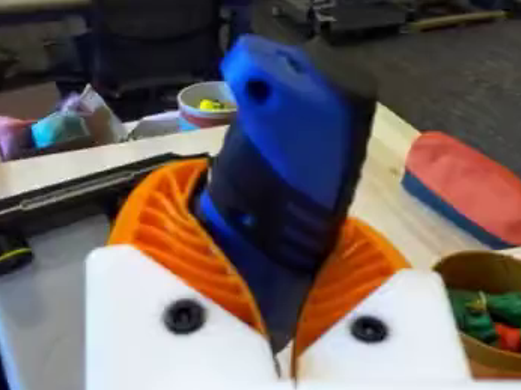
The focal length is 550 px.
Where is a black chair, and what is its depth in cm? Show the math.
Position in the image: (152, 17)
Opposite edges: (92, 27), (219, 27)
Span in the image = 219 - 92 = 127 px
Actual span ≈ 46.1 cm
Distance from the camera = focal length × actual span / span in the image = 550 × 46.1 / 127 = 199.6 cm
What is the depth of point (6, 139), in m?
1.000
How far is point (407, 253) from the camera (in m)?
0.717
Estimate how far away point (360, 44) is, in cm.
419.6
